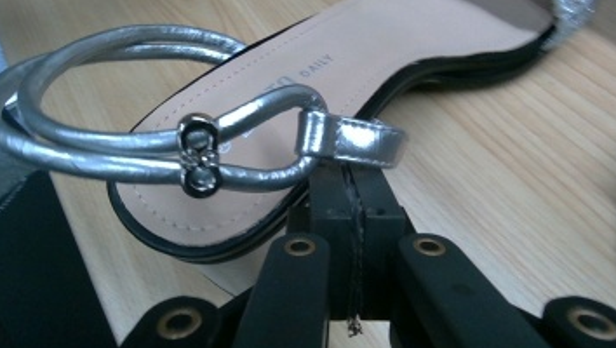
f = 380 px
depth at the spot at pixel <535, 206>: 14.4 cm
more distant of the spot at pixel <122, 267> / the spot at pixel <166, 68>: the spot at pixel <166, 68>
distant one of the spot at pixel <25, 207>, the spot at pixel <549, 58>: the spot at pixel <25, 207>
